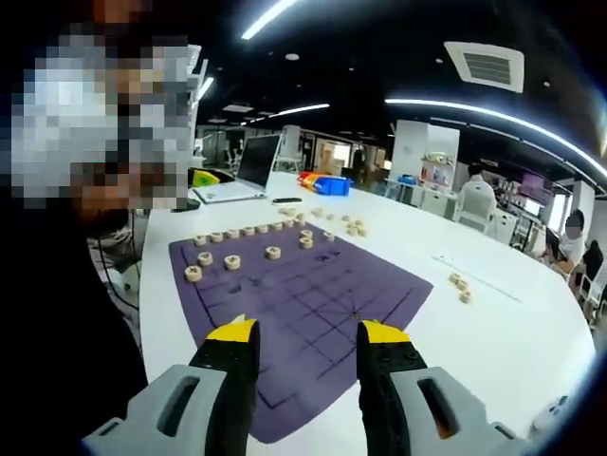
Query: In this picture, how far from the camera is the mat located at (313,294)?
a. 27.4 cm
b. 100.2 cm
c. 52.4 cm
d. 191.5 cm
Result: a.
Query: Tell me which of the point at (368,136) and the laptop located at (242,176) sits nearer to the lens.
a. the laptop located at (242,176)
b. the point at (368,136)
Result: a.
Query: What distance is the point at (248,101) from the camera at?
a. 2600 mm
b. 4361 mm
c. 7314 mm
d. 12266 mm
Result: b.
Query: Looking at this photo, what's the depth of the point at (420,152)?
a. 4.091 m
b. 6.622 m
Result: a.
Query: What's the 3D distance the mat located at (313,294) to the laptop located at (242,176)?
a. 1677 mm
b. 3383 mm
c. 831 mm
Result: c.
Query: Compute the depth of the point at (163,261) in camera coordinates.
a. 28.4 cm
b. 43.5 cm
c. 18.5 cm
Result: a.
